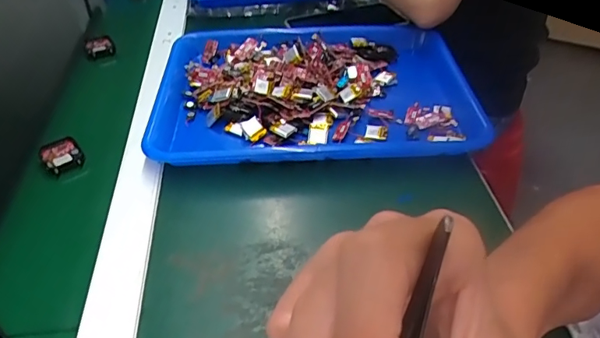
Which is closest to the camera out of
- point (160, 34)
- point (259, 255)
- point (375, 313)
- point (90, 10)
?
point (375, 313)

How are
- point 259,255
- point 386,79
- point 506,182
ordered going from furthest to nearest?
point 506,182, point 386,79, point 259,255

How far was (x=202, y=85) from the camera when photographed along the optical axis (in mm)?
550

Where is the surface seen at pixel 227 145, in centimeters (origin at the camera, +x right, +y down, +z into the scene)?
(-7.6, -2.5, 50.0)

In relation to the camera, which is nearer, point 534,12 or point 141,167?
point 141,167

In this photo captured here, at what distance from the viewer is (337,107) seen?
509mm

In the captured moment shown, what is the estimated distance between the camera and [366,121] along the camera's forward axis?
1.640 ft

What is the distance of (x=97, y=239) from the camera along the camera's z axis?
40.0cm

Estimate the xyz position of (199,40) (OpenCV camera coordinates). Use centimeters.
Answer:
(-12.6, -16.3, 60.9)

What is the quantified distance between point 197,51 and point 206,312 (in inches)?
14.33

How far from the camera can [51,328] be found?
345 millimetres

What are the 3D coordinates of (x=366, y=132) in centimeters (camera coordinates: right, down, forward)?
(6.7, -3.7, 48.7)

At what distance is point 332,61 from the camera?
1.838 feet

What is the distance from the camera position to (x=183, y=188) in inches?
17.53

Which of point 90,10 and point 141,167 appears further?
point 90,10

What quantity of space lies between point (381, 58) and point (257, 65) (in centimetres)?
14.9

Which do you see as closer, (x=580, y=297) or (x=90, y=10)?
(x=580, y=297)

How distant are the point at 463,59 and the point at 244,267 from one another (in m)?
0.440

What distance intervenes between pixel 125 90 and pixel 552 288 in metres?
0.507

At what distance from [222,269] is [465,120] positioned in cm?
28.2

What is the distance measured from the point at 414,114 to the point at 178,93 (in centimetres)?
25.9

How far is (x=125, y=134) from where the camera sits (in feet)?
1.688

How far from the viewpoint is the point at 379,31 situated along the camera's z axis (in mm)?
612
